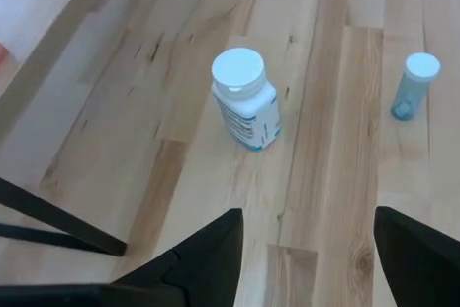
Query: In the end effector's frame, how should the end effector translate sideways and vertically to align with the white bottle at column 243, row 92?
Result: It's 36mm left and 26mm up.
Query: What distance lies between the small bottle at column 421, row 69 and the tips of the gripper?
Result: Around 199mm, I'd say.
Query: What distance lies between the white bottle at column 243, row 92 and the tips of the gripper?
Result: Around 148mm, I'd say.
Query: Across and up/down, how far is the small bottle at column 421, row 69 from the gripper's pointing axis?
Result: It's 102mm right and 41mm up in the gripper's frame.
